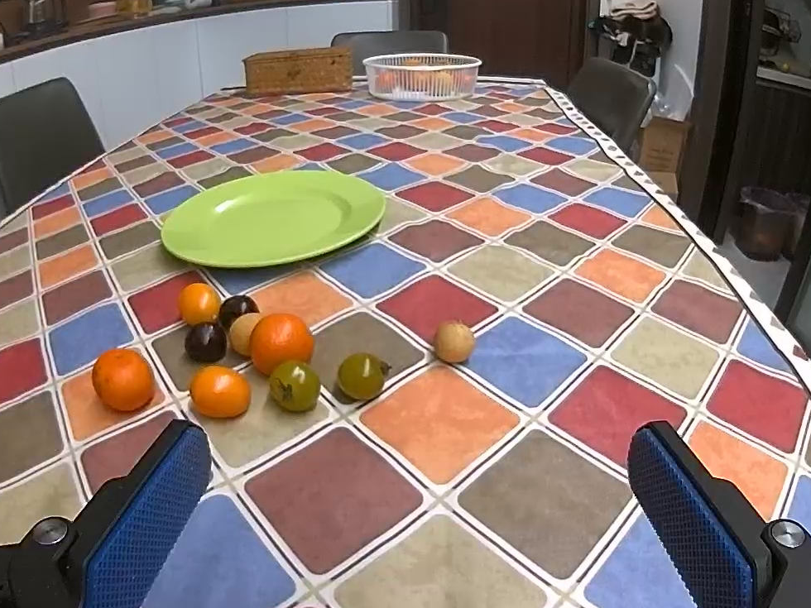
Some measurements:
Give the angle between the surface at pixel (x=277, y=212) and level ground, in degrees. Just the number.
2
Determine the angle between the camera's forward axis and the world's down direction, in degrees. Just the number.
56
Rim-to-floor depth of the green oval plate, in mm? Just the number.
15
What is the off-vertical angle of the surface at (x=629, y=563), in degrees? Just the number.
90
